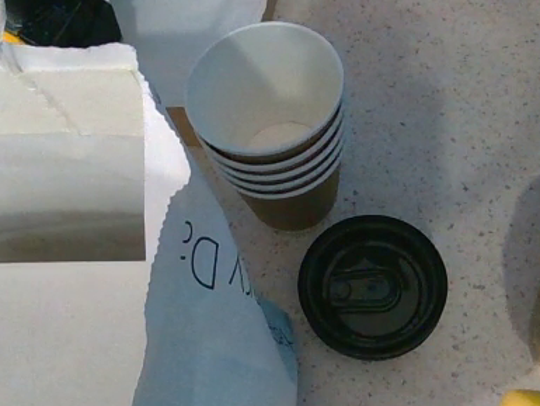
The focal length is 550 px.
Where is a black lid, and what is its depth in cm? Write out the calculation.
Position in the image: (370, 277)
Endpoints: (299, 287), (446, 287)
Size in the image = 446 − 299 = 147 px
Actual size ≈ 8.9 cm
Distance from the camera = focal length × actual size ÷ size in the image = 550 × 8.9 ÷ 147 = 33.3 cm
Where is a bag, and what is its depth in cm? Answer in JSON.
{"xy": [10, 231], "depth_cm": 33.2}
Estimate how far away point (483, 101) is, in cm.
42.2
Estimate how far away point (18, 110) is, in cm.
20.5
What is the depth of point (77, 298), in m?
0.273
